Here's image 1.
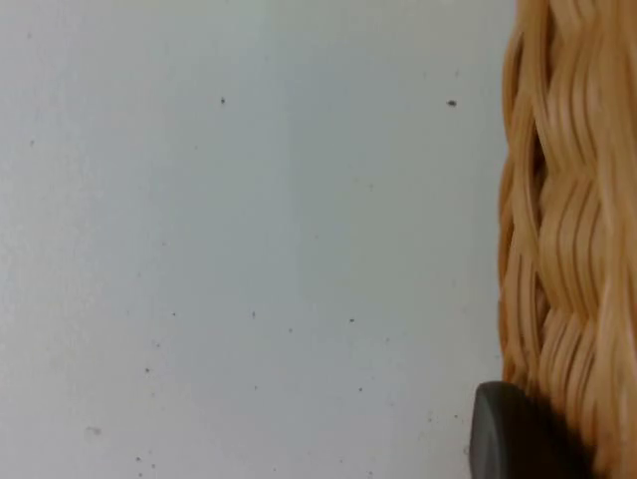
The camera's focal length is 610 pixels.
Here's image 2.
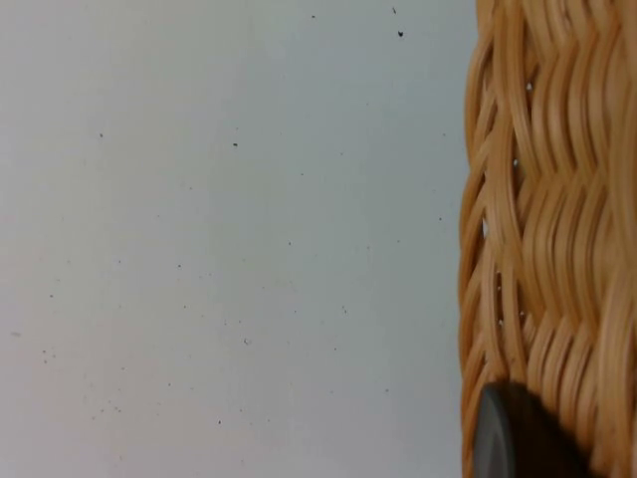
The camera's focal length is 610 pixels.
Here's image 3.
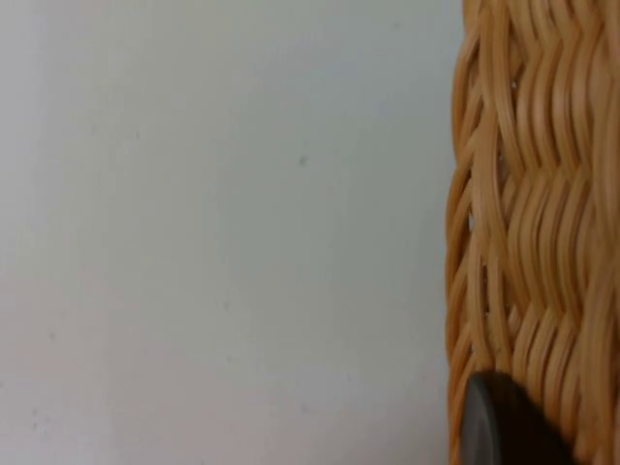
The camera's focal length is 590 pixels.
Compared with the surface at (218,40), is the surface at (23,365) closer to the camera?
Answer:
yep
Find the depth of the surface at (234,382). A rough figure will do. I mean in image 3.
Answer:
approximately 18 cm
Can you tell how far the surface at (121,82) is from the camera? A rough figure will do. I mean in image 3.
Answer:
approximately 17 cm
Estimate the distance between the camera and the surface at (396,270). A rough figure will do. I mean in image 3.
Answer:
approximately 20 cm
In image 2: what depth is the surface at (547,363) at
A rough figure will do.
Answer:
approximately 10 cm
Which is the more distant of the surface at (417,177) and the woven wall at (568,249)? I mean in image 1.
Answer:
the surface at (417,177)
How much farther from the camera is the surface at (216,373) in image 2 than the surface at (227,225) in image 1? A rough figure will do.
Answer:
12 cm
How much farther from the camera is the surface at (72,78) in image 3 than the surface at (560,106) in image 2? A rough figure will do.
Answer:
6 cm
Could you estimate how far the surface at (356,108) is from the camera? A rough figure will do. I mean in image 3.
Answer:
approximately 20 cm
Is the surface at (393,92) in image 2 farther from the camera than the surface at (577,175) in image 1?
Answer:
yep
